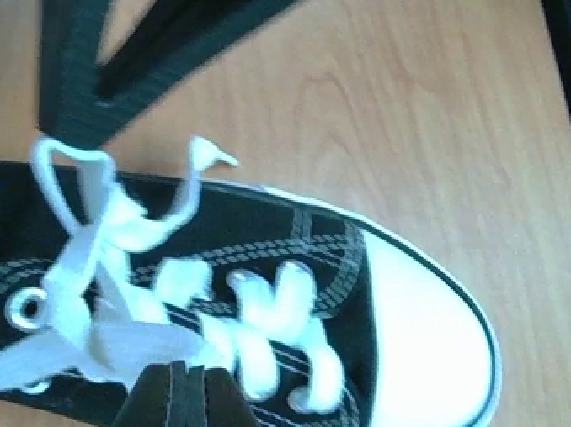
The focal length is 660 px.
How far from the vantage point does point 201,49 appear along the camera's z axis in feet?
0.52

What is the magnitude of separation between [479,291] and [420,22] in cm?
12.5

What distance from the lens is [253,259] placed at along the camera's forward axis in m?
0.20

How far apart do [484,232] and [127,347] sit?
19.3cm

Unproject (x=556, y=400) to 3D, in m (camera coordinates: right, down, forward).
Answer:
(0.107, 0.075, 0.288)

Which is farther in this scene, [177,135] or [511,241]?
[511,241]

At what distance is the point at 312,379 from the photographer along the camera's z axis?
0.18m

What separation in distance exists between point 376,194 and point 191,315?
125 millimetres

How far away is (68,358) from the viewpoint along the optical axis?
0.15m

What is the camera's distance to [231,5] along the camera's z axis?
15.8 centimetres

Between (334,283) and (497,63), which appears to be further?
(497,63)

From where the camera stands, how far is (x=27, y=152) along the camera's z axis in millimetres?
213

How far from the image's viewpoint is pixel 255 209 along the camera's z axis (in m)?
0.21

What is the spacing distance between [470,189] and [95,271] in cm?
19.2

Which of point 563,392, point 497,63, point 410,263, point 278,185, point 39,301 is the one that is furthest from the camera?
point 497,63

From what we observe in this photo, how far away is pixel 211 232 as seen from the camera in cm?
19.8

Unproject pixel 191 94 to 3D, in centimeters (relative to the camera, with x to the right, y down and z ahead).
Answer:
(-3.6, -4.5, 24.8)

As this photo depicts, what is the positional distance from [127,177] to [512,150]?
19.1 cm

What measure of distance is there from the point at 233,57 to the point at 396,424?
14.6 centimetres

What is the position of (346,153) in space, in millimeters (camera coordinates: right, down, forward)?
(24, -25, 274)

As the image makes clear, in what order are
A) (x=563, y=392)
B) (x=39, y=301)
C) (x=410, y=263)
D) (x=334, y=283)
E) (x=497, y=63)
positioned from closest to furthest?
(x=39, y=301)
(x=334, y=283)
(x=410, y=263)
(x=563, y=392)
(x=497, y=63)

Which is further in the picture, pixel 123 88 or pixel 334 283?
pixel 334 283

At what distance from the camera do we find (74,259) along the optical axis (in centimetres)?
15.4
